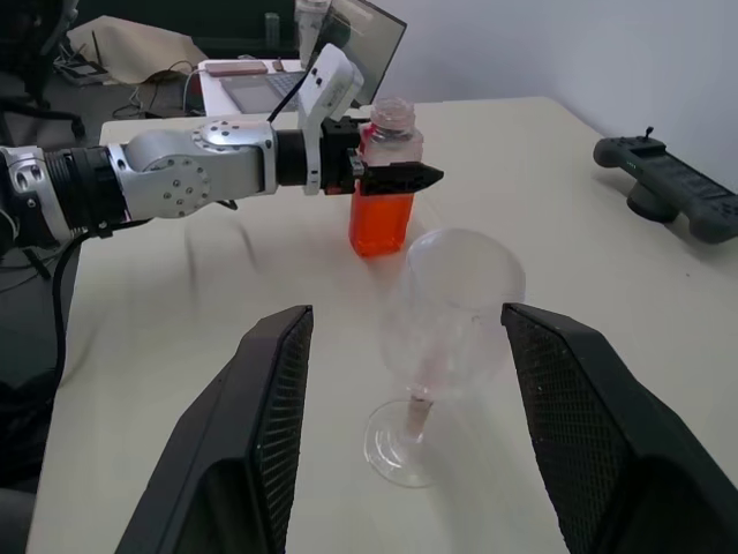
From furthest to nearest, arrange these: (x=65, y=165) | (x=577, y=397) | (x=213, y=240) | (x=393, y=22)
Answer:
(x=393, y=22)
(x=213, y=240)
(x=65, y=165)
(x=577, y=397)

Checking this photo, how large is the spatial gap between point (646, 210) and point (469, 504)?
47.3 centimetres

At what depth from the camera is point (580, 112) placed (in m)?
0.797

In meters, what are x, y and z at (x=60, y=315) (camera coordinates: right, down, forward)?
(-0.253, 0.032, 0.373)

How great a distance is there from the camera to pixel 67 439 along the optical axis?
0.304 m

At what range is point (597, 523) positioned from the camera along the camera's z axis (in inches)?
2.56

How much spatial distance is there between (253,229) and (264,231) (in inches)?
0.50

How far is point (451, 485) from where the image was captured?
0.999 feet

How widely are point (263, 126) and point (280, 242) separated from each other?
0.132 metres

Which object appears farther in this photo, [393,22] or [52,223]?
[393,22]

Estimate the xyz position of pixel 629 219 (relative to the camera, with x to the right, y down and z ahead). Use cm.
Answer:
(34.3, -7.5, 58.3)

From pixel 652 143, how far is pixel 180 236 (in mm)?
623

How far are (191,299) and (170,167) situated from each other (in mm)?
122

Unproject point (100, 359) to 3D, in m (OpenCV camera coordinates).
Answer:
(-0.206, 0.064, 0.350)

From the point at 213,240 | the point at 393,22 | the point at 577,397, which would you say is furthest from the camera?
the point at 393,22

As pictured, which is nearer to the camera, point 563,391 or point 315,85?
point 563,391

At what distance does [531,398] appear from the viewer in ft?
0.294

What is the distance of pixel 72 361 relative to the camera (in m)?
0.346

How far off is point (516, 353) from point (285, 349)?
0.053 m

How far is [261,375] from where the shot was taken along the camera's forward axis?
0.229 feet

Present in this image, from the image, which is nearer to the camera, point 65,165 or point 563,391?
point 563,391

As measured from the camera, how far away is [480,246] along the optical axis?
224 millimetres

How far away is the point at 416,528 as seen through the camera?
0.283 meters
